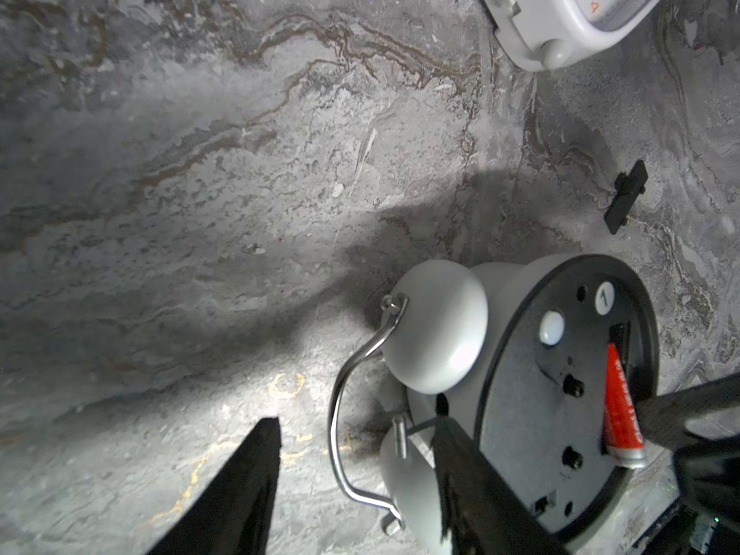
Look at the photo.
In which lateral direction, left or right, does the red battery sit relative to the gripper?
right
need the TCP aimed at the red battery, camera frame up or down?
down
